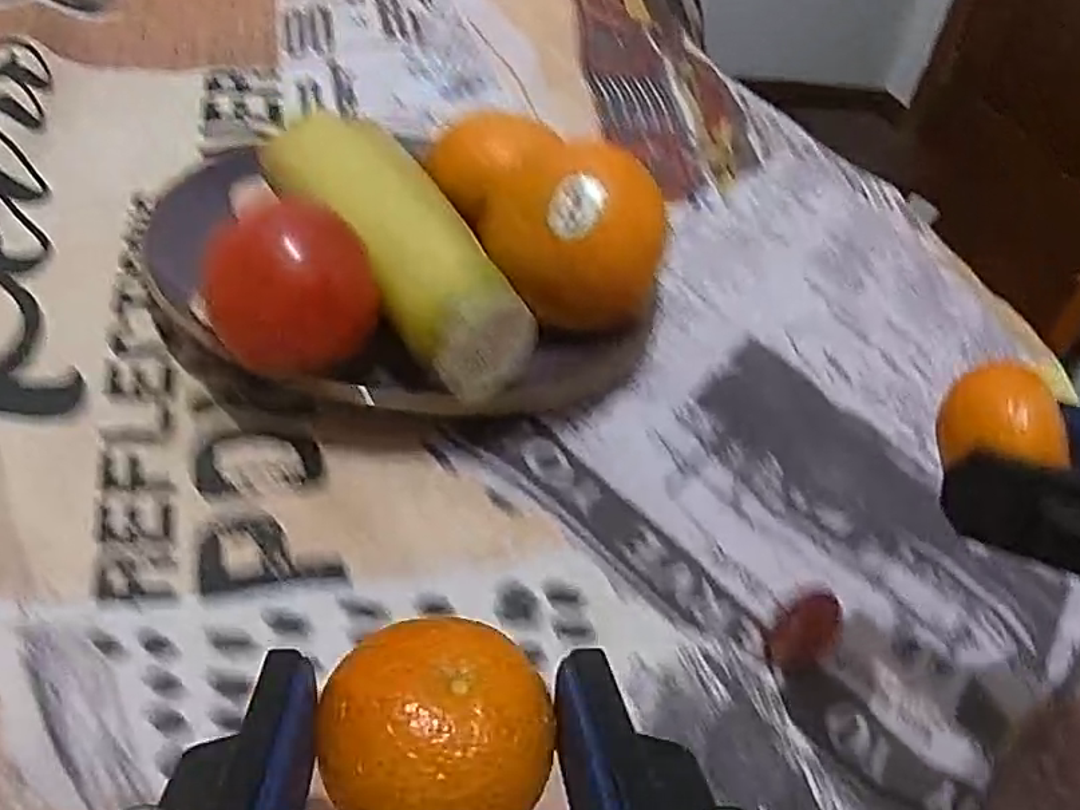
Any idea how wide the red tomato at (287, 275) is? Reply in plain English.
Something like 46 millimetres.
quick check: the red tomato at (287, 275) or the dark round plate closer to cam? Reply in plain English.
The red tomato is nearer the lens.
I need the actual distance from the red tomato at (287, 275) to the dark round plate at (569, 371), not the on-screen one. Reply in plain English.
~99 millimetres
